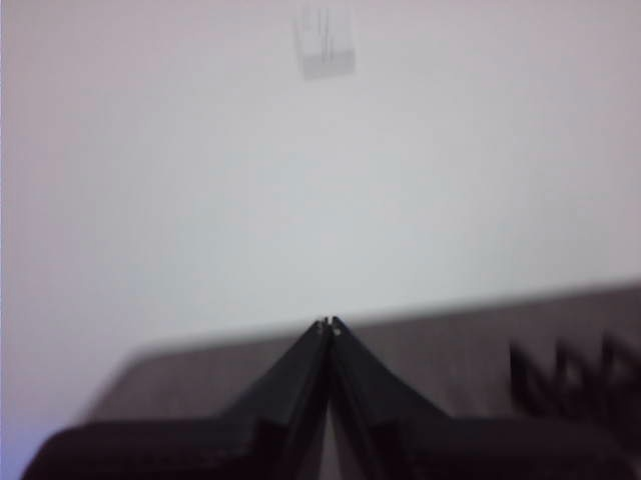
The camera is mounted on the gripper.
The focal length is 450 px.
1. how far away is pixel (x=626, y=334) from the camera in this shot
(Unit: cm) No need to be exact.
66
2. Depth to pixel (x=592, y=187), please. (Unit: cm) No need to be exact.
80
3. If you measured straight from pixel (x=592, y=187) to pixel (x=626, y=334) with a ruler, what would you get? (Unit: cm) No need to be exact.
27
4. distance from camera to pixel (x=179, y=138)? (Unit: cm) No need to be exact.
74
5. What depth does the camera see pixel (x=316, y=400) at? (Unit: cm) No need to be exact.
11
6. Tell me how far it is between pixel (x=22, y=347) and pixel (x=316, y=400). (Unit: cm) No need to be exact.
87
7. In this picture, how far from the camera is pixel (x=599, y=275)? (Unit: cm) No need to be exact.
84
